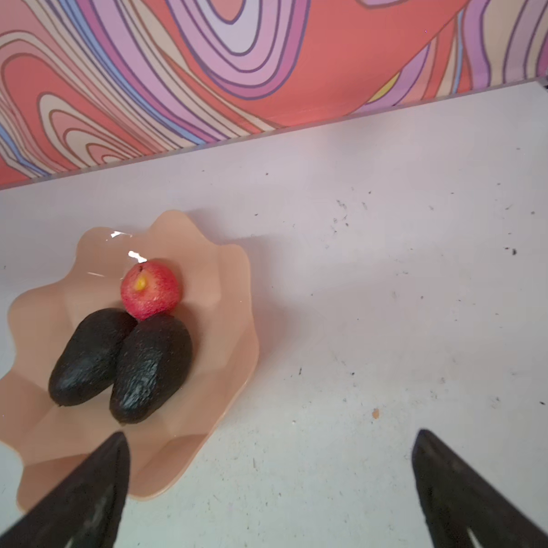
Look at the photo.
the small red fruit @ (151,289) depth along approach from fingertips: 20.8 centimeters
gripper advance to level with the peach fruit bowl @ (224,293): 21.6 centimeters
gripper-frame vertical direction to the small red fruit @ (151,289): down
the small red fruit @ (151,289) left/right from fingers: 11.4 centimeters to the left
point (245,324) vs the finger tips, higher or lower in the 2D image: higher
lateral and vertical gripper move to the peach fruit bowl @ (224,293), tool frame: 4.2 centimeters to the left, 7.6 centimeters down
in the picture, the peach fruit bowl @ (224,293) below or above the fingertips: above
